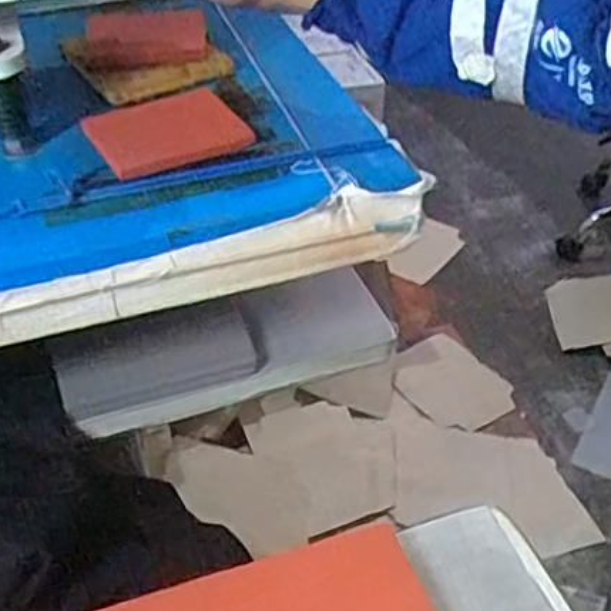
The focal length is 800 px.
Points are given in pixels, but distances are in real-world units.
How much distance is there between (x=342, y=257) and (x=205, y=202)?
91mm

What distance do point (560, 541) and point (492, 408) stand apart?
1.199 feet

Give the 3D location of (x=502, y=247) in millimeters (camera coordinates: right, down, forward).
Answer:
(560, -166, 2305)

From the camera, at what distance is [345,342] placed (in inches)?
22.70

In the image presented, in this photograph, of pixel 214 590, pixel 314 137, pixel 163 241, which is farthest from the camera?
pixel 314 137

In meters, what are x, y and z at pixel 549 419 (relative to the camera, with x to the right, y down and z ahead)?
(0.530, 0.248, 1.745)

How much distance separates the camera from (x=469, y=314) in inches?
80.40

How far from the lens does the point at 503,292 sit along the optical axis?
211.8 centimetres

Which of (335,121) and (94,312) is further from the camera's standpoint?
(335,121)

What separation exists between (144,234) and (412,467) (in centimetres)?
123.6

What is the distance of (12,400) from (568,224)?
82.86 inches

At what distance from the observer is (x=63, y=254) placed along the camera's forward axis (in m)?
0.439

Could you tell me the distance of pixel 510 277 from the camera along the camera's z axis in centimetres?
218.0

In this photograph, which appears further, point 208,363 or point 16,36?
point 208,363

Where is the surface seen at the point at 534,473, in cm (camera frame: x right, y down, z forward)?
(46.6, 34.2, 162.7)

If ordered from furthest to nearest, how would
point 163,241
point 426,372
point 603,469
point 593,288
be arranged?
point 593,288, point 426,372, point 603,469, point 163,241

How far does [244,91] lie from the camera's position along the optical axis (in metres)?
0.584

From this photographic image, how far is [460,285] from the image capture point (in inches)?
85.61

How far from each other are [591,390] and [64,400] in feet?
4.963

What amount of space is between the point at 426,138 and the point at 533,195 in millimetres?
368

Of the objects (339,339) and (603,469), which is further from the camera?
(603,469)

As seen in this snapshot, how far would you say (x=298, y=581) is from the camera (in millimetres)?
416

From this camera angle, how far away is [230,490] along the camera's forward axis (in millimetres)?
1476
